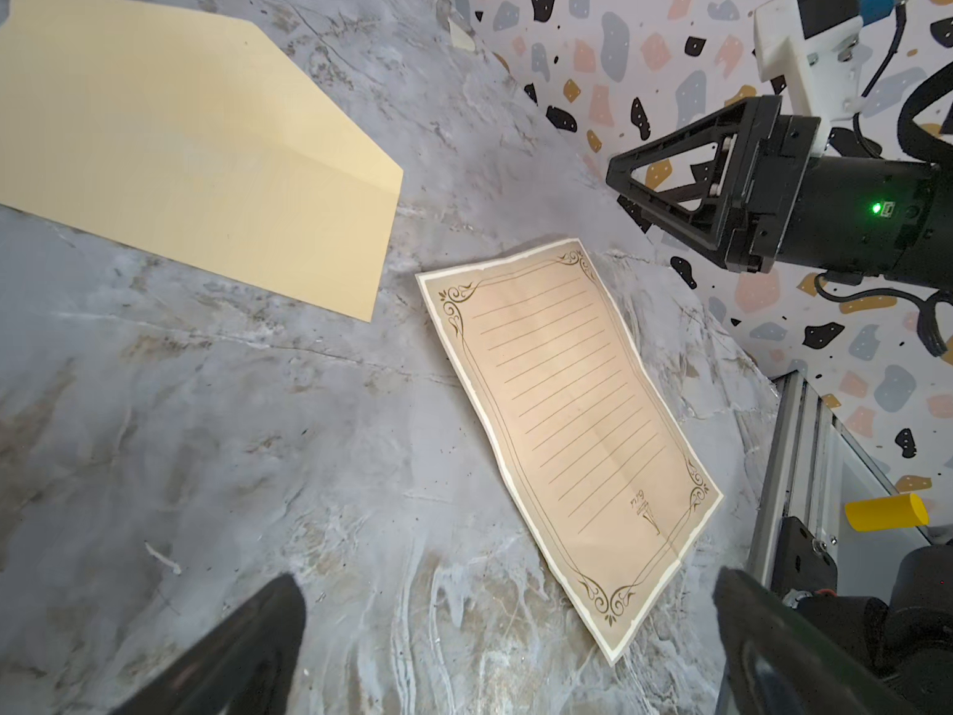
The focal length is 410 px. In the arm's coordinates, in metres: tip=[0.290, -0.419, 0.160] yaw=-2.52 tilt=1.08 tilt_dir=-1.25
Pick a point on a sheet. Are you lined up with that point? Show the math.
Sheet: pixel (615, 492)
Spot straight below the gripper: (363, 619)
Error right in the image ~ 0.172 m
Error up in the image ~ 0.077 m
Image right, in the arm's axes = (cos(yaw), sin(yaw)) = (cos(-2.52), sin(-2.52)) = (-0.813, -0.582)
Image up, in the arm's axes = (-sin(yaw), cos(yaw)) = (0.582, -0.813)
Move = error right * image right + error up * image up = 0.172 * (-0.813, -0.582) + 0.077 * (0.582, -0.813) = (-0.095, -0.163) m
Target = tip + move = (0.290, -0.419) + (-0.095, -0.163) = (0.195, -0.582) m
Distance to move = sqrt((-0.095)**2 + (-0.163)**2) = 0.189 m
Lined up (within 0.02 m)? 0.189 >= 0.02, so no
